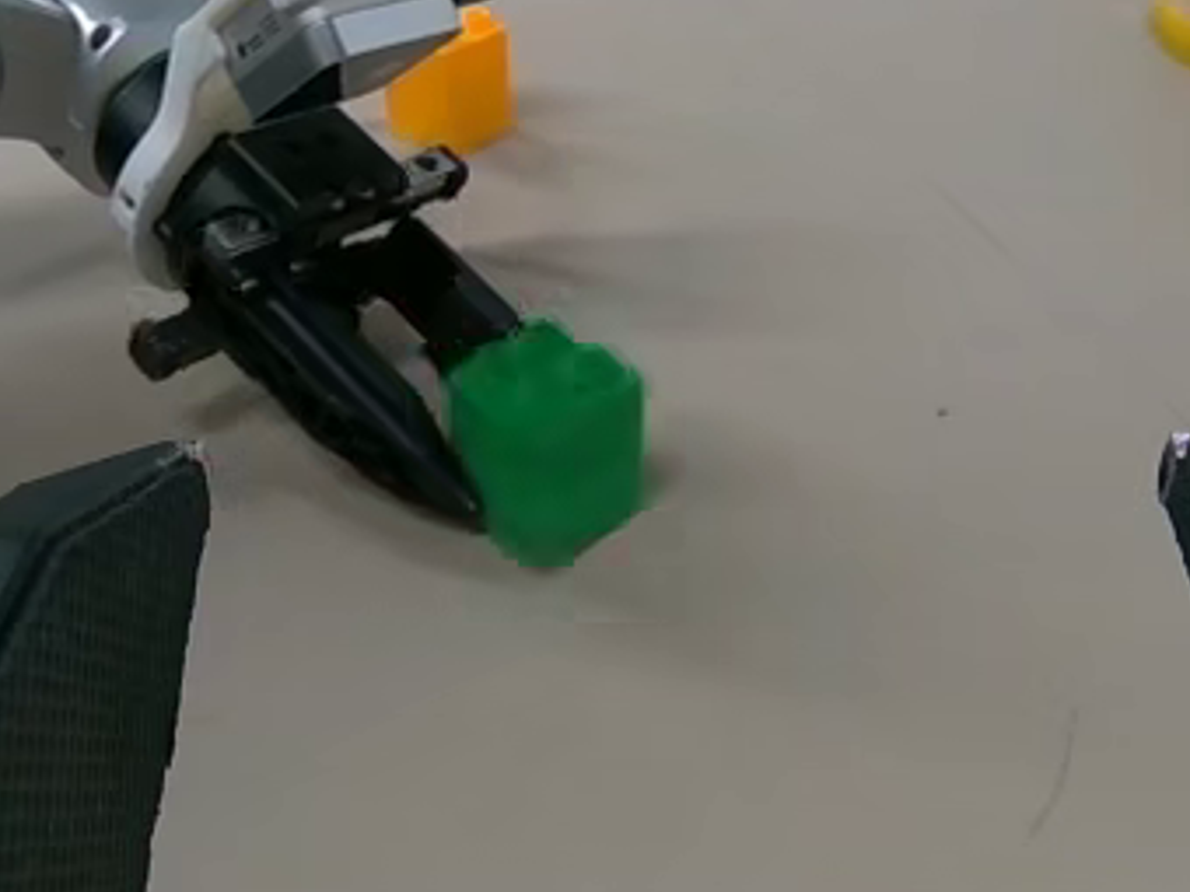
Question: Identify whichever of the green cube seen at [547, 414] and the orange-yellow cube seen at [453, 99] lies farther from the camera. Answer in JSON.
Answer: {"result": "orange-yellow cube"}

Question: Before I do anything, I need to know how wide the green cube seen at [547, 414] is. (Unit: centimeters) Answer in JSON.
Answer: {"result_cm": 4.1}

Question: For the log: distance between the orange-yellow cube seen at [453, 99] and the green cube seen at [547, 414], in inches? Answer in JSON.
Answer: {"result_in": 7.8}

